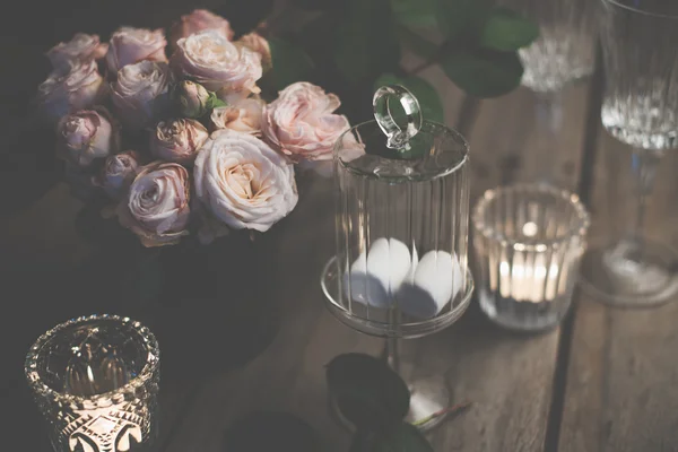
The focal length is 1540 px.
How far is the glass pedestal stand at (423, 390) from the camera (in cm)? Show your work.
Edge pixels: (335, 256), (335, 415)
Actual size ≈ 9.3 cm
Apparent size = 415 - 256 = 159 px
Depth = focal length * actual size / apparent size = 1540 * 9.3 / 159 = 90.1 cm
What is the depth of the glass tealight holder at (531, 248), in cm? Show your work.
Edge pixels: (532, 183), (532, 331)
Actual size ≈ 9.4 cm
Apparent size = 331 - 183 = 148 px
Depth = focal length * actual size / apparent size = 1540 * 9.4 / 148 = 97.8 cm
